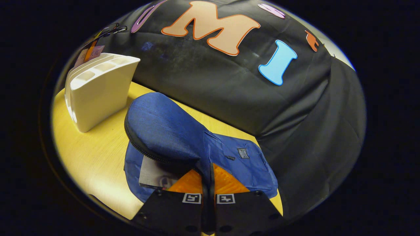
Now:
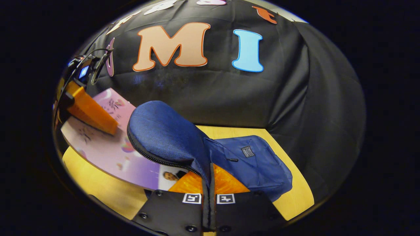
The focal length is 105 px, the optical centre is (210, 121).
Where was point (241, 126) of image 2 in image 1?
[235, 126]
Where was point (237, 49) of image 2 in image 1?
[270, 56]
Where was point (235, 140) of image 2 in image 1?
[233, 140]
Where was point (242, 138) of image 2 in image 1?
[239, 140]
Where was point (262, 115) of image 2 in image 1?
[259, 124]
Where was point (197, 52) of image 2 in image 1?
[234, 42]
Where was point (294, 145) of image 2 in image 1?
[271, 160]
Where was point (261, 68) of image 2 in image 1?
[280, 83]
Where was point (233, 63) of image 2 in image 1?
[260, 66]
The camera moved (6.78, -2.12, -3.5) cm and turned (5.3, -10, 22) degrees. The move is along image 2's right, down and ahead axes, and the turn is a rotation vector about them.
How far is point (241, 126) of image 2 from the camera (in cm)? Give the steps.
Same point in image 1: (235, 126)
Lens distortion: small
Without the rotation = (235, 126) rotated by (-5.3, 10, -22) degrees = (257, 122)
Disparity in x = 257 - 241 = 16 px
Pixels from centre = 257 - 210 = 47 px
Depth = (focal length · move right - pixels from centre · move ahead) / disparity = (105 · 6.78 - 47 · (-3.5)) / 16 = (711.9 - (-164.5)) / 16 = 876.4 / 16 = 54.8 cm
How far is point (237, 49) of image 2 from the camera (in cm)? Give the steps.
Same point in image 1: (270, 56)
Lens distortion: too large to triangulate
Depth ≈ 36.2 cm
